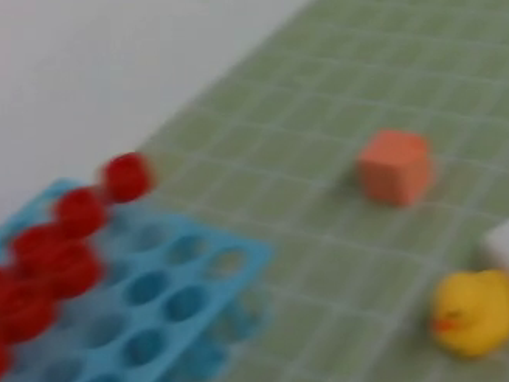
Query: How broad is the cap seen at (129, 180)? Tell me briefly.
Result: I'd estimate 3 centimetres.
Query: What depth does the camera see the cap seen at (129, 180) at? Tell me briefly.
Result: Somewhere near 54 centimetres.
